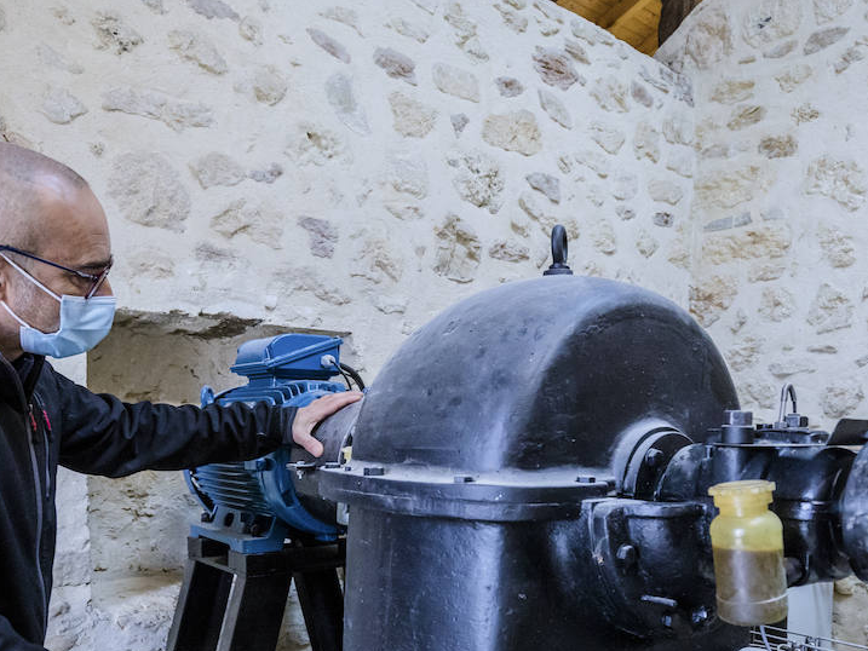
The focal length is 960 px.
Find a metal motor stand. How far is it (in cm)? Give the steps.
Location: (252, 611)
Edge pixels: (167, 649), (344, 564)
Apparent size = sqrt((344 - 167)^2 + (649 - 564)^2) = 196 px
Real size: about 48.9 cm
Distance = focal length * real size / apparent size = 960 * 48.9 / 196 = 239.5 cm
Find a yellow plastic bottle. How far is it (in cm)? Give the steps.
Location: (748, 554)
Edge pixels: (740, 482), (753, 624)
Apparent size = sqrt((753 - 740)^2 + (624 - 482)^2) = 143 px
Real size: about 17.9 cm
Distance = focal length * real size / apparent size = 960 * 17.9 / 143 = 120.2 cm
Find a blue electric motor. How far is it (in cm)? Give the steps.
Location: (272, 476)
Edge pixels: (246, 553), (295, 335)
Apparent size = sqrt((295 - 246)^2 + (553 - 335)^2) = 223 px
Real size: about 53.8 cm
Distance = focal length * real size / apparent size = 960 * 53.8 / 223 = 231.6 cm
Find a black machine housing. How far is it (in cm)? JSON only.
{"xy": [558, 533], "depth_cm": 133.5}
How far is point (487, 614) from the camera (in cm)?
130.0
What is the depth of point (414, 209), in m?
3.206
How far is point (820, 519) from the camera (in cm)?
125.9
